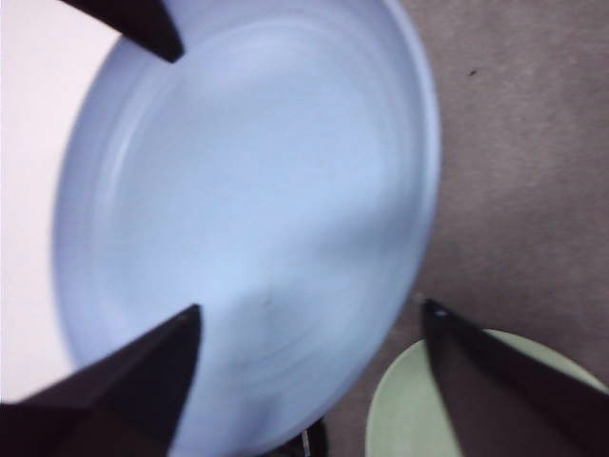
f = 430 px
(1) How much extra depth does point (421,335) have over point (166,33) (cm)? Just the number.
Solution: 15.4
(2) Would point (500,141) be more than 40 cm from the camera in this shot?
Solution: no
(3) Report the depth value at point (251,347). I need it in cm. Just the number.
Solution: 16.2
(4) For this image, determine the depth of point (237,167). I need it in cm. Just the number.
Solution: 18.3
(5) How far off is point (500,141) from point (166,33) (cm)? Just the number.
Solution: 23.1
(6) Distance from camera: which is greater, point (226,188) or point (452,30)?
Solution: point (452,30)
